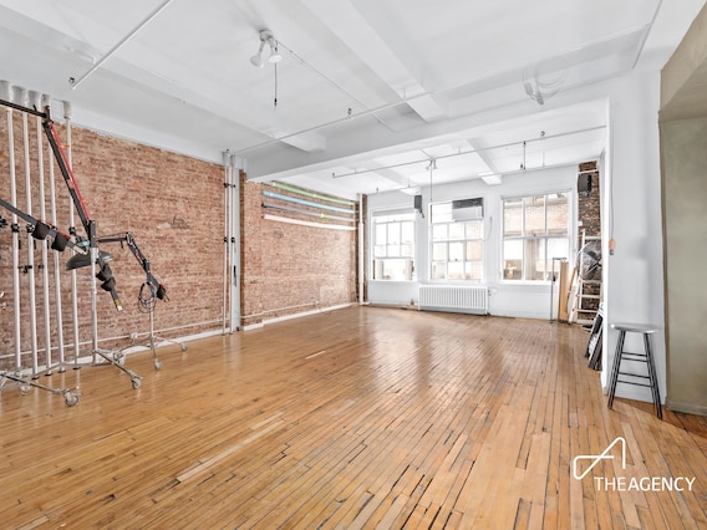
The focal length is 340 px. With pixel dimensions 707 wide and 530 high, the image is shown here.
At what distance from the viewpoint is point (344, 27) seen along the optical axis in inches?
116

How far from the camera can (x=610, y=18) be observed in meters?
3.20

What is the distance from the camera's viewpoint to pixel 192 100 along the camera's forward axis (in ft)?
13.4

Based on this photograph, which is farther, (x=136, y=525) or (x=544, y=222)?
(x=544, y=222)

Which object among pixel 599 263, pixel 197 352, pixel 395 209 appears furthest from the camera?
pixel 395 209

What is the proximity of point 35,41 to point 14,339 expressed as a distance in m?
3.38

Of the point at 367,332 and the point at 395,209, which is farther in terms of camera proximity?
the point at 395,209

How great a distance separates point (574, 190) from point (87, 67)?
365 inches

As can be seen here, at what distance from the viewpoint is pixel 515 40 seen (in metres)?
3.50

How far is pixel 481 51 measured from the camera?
3.66 meters

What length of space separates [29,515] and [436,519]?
7.54ft

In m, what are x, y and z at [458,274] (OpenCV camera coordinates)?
(2.94, 0.26, 9.86)

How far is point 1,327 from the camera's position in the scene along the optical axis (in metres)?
4.00

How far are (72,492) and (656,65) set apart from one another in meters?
6.02

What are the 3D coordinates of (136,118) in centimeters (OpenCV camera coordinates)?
(-335, -225, 509)

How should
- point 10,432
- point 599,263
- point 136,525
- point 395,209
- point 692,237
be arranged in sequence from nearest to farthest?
point 136,525 < point 10,432 < point 692,237 < point 599,263 < point 395,209

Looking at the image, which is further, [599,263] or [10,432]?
[599,263]

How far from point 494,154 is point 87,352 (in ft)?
26.1

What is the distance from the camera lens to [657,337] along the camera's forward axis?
355cm

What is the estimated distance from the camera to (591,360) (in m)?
4.72

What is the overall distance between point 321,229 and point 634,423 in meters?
7.93

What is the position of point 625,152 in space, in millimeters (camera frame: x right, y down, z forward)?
(2793, -1163, 3688)

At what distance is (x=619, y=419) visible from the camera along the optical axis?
3.20 m
